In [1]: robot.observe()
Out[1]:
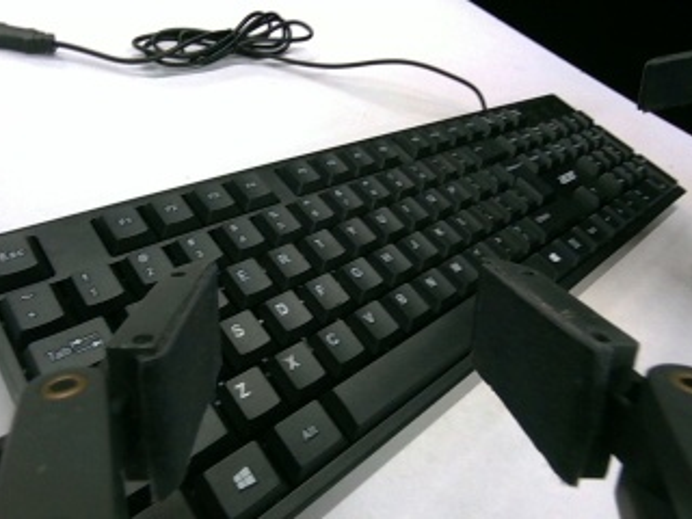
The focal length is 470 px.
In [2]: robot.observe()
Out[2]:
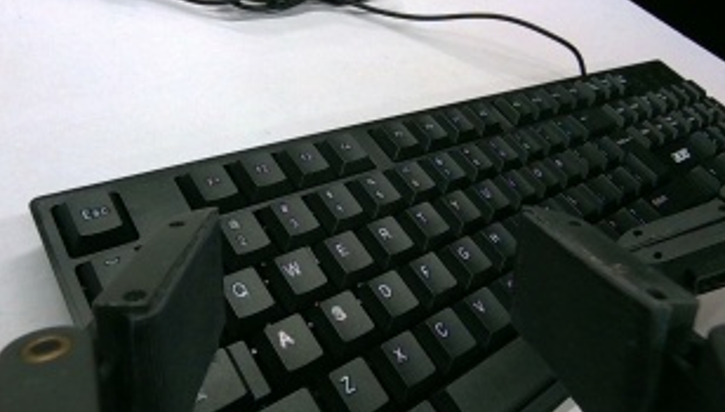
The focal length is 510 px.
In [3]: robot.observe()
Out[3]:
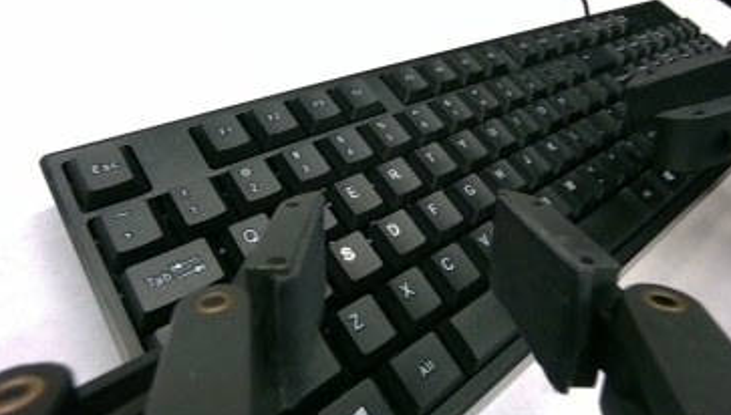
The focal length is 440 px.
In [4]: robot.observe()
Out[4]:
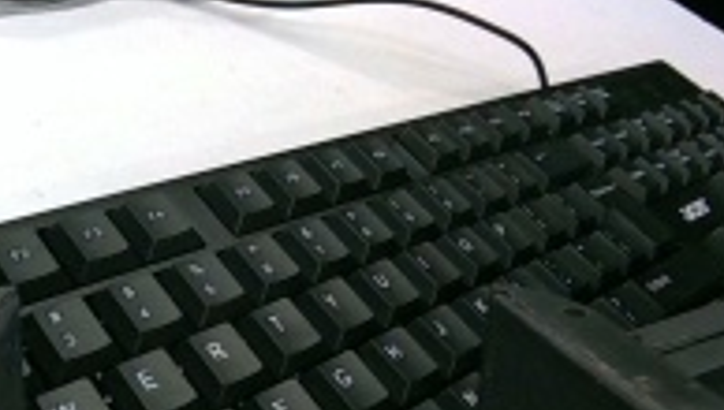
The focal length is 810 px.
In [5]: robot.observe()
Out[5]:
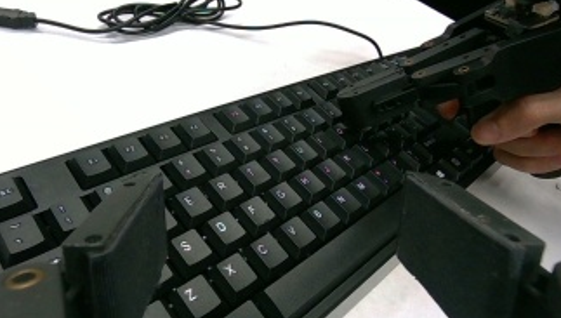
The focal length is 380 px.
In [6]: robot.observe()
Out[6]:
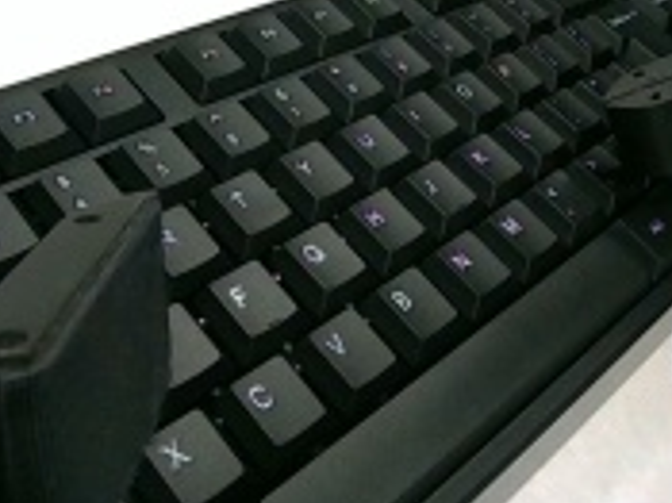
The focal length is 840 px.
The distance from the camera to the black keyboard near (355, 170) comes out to 19.6 centimetres.
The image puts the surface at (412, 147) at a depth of 20.6 centimetres.
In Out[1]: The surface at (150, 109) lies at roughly 25.2 centimetres from the camera.
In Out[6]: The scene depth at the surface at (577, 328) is 18.5 centimetres.
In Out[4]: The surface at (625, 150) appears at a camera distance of 33.6 centimetres.
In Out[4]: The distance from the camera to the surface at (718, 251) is 31.1 centimetres.
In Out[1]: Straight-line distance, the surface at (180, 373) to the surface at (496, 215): 20.9 centimetres.
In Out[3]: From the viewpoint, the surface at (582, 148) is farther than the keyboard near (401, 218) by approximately 5.0 centimetres.
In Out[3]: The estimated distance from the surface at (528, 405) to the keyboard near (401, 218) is 7.5 centimetres.
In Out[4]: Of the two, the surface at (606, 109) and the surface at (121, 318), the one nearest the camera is the surface at (121, 318).
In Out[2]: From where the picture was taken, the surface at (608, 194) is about 24.4 centimetres away.
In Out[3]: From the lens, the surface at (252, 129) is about 15.7 centimetres away.
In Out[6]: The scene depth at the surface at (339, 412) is 16.0 centimetres.
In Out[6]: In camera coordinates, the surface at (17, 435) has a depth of 6.7 centimetres.
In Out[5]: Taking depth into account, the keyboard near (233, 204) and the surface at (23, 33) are 20.8 centimetres apart.
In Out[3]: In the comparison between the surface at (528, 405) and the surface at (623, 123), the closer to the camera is the surface at (528, 405).
